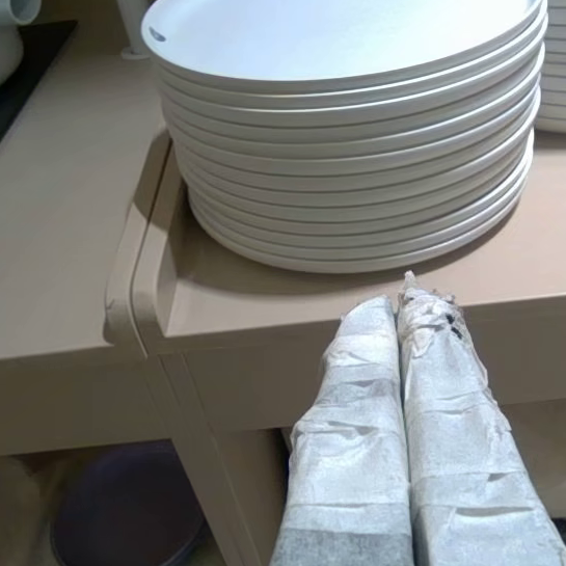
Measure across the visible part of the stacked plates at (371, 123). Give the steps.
True span: about 21.4 cm
Endpoints: (166, 123), (533, 123)
Span in pixels = 533 - 166 = 367 px
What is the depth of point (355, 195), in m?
0.36
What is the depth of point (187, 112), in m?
0.37
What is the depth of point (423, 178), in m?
0.36
